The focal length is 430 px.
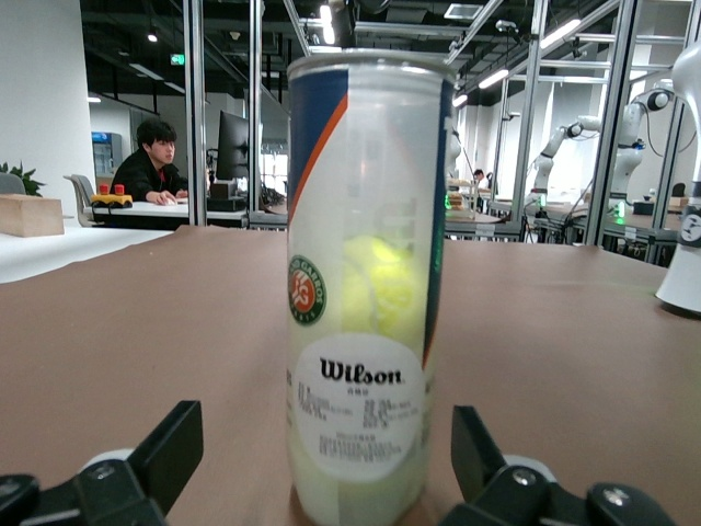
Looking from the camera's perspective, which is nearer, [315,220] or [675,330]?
[315,220]

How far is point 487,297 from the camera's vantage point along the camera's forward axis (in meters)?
0.637

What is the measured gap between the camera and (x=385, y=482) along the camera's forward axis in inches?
7.61

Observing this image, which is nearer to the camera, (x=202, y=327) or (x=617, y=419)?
(x=617, y=419)

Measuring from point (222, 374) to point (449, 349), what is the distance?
22.4 centimetres

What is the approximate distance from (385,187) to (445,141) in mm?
33

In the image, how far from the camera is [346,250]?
6.68 inches

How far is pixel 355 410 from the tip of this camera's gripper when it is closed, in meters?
0.022

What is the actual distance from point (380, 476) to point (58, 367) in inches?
12.28

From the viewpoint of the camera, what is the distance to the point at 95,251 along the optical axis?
0.888 m

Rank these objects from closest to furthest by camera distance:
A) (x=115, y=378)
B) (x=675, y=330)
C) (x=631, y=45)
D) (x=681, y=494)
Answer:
(x=681, y=494), (x=115, y=378), (x=675, y=330), (x=631, y=45)

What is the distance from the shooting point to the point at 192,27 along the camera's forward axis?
42.94 inches

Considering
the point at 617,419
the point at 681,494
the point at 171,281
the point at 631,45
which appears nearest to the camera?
the point at 681,494

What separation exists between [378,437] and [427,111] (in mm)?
138

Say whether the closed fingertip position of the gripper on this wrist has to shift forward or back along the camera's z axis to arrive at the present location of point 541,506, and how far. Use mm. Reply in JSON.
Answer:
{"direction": "back", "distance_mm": 69}

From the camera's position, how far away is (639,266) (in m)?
0.939

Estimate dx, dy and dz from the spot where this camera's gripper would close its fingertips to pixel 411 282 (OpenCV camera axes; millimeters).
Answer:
(34, -56, 12)

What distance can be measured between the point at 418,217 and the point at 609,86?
126.5cm

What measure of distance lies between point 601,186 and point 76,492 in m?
1.355

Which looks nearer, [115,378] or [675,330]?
[115,378]

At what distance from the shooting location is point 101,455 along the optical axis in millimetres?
248

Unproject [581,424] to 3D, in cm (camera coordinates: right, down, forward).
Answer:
(16.5, 11.4, 30.5)

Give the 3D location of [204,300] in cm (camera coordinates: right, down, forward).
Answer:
(-20.0, 4.4, 56.5)

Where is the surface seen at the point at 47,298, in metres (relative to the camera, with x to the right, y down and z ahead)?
(-0.396, 0.040, 0.543)

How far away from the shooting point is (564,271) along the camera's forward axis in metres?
0.862

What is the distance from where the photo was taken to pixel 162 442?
12.1 cm

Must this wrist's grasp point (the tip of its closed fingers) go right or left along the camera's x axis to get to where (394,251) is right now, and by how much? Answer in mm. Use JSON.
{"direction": "right", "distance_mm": 27}
